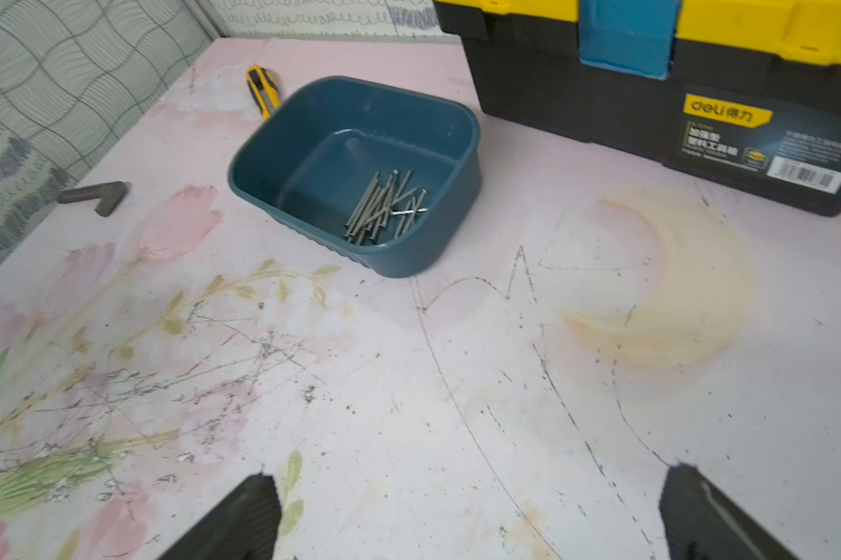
<question>how far ahead of the gripper tips is the nails at (384, 205) along its axis
Roughly is fine. Answer in a sentence.</question>
<answer>Measured along the approach axis, the fingertips are short of the nails at (384, 205) by 34 cm.</answer>
<question>Does the nails at (384, 205) appear on the right-hand side relative to the gripper? (yes/no)</question>
<answer>No</answer>
